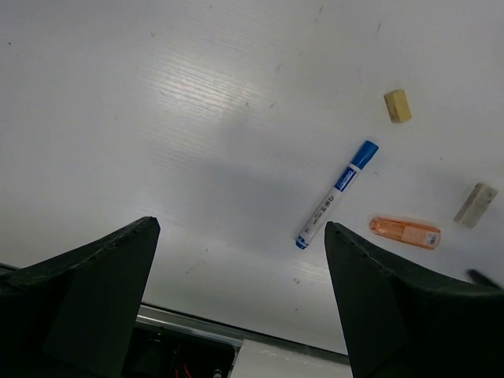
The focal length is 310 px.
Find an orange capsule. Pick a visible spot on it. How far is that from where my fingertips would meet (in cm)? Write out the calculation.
Where the fingertips would meet: at (239, 226), depth ~ 14.9 cm
Orange capsule: at (413, 232), depth ~ 36.2 cm
Forward = object depth - fingertip depth = 36.2 - 14.9 = 21.3 cm
Right of the fingertips ~ 19.6 cm
Down from the fingertips ~ 3.1 cm
Distance = sqrt(forward**2 + right**2 + down**2) = sqrt(21.3**2 + 19.6**2 + 3.1**2) = 29.1 cm
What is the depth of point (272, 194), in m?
0.354
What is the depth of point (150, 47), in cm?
31.3
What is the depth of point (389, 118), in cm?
34.0
